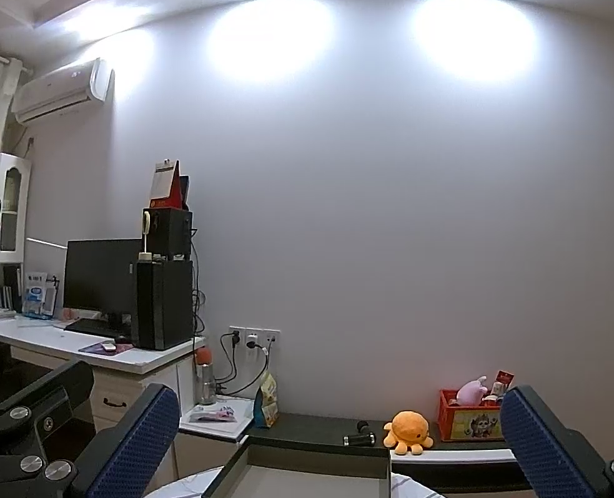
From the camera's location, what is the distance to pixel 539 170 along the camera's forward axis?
1.506 meters

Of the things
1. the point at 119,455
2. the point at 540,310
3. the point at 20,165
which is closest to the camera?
the point at 119,455

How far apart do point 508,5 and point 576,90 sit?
0.584 meters

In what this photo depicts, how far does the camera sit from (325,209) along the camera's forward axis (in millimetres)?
1684

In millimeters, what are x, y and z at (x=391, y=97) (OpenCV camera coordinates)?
(377, -709, 1657)

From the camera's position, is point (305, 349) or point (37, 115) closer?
point (305, 349)

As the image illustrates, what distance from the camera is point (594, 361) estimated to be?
1.395 m

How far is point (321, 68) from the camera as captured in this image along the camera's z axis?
5.672 ft

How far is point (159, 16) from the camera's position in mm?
1945

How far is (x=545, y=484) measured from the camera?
70 millimetres

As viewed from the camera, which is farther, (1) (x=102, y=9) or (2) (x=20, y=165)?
(2) (x=20, y=165)

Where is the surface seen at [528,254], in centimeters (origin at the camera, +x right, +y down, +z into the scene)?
(97.0, 1.2, 150.0)

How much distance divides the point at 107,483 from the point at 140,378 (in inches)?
53.71

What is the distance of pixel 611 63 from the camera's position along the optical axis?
4.677 ft

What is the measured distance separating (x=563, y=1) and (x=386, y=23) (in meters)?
1.026

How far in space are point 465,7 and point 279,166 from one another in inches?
51.42

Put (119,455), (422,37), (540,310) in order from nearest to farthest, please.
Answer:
(119,455) → (540,310) → (422,37)

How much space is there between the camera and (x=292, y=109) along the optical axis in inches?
68.63

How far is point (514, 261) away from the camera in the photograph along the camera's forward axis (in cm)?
151.1

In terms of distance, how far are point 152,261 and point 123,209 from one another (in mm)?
620

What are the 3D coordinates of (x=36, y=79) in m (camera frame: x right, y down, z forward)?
(-1.861, -1.191, 1.965)

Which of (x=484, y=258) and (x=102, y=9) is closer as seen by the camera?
(x=484, y=258)

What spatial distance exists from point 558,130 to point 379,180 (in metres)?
0.926
